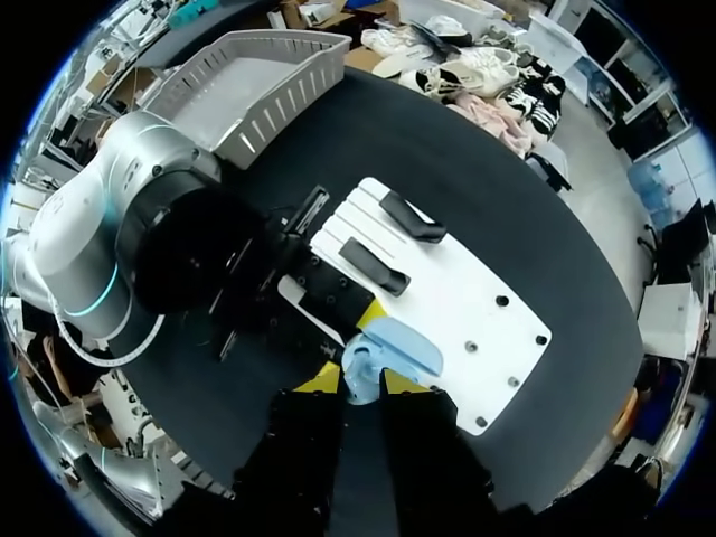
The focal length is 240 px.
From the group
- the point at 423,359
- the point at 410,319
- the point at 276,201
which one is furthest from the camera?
the point at 276,201

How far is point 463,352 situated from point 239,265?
0.22m

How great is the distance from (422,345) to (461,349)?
0.14 meters

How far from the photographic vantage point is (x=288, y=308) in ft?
0.79

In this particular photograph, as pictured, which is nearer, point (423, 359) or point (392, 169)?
point (423, 359)

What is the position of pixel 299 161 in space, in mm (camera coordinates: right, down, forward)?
(-79, -147, 257)

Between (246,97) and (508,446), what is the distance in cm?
67.7

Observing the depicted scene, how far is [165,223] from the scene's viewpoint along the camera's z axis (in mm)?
63

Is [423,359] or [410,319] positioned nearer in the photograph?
[423,359]

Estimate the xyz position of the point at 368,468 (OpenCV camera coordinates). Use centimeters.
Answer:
(0.7, 23.8, 23.0)

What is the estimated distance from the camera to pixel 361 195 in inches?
9.50

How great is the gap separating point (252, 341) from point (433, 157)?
1.004ft

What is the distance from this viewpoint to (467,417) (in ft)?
0.72

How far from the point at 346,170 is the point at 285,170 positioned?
2.99 inches

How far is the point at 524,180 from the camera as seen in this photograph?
24.3cm

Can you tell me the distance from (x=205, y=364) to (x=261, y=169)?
0.26 m

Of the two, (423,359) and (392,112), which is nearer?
(423,359)

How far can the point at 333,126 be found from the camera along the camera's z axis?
0.850ft

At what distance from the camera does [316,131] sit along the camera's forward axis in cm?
26.0

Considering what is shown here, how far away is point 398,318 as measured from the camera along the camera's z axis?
232 millimetres

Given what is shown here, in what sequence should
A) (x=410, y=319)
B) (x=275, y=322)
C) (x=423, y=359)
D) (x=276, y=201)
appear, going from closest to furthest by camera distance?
(x=423, y=359)
(x=275, y=322)
(x=410, y=319)
(x=276, y=201)

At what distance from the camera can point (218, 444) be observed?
237 millimetres

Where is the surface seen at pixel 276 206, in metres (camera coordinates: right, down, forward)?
(-0.101, -0.087, 0.254)
